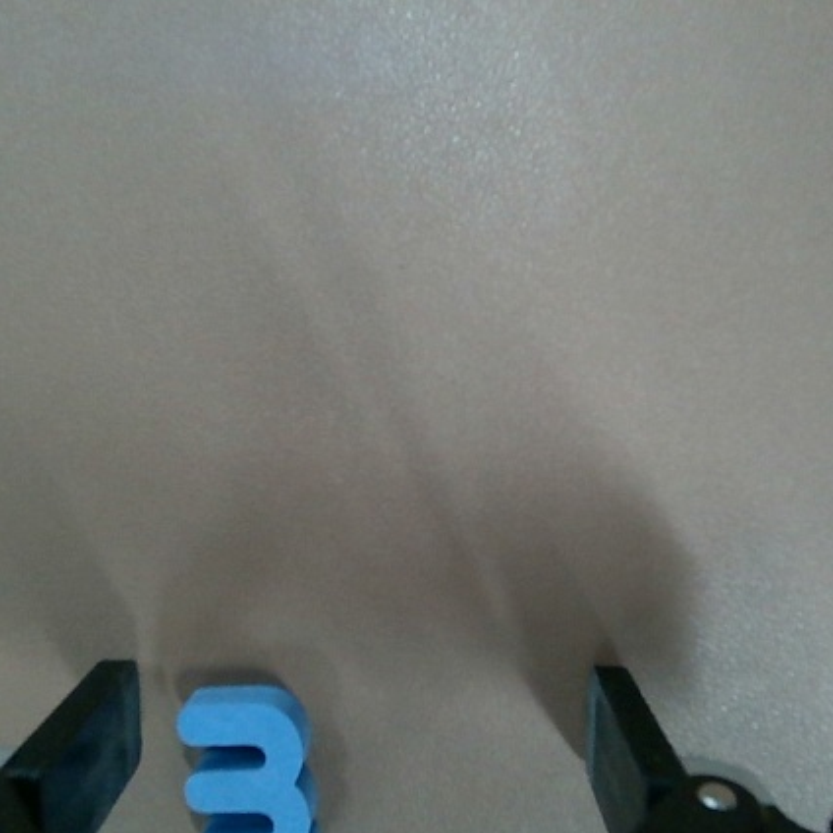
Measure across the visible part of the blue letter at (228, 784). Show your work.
Physical size ≈ 2.5 cm
Endpoints: (184, 788), (311, 777)
Apparent size = sqrt((311 - 184)^2 + (788 - 777)^2) = 127 px
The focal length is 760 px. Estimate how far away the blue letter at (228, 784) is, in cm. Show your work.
Depth = focal length * physical size / apparent size = 760 * 2.5 / 127 = 15.0 cm
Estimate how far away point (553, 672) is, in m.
0.145
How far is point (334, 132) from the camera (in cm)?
13.9
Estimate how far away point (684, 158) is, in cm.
13.3
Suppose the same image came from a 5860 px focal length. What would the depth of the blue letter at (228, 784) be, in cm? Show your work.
Depth = focal length * physical size / apparent size = 5860 * 2.5 / 127 = 115.4 cm
